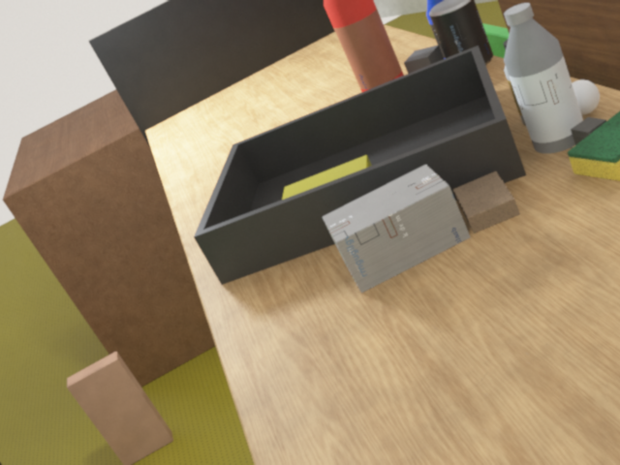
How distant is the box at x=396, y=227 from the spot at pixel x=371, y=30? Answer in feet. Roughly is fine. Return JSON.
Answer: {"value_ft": 2}
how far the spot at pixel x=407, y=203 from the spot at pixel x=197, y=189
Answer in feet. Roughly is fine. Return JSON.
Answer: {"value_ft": 2}
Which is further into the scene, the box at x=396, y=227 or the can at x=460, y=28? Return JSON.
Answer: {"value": "can"}
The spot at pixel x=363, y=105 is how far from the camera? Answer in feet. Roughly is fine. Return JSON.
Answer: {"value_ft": 4}
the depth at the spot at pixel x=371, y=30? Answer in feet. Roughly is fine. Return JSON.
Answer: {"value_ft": 4}
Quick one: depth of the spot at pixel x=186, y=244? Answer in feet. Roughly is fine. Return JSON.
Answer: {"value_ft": 4}
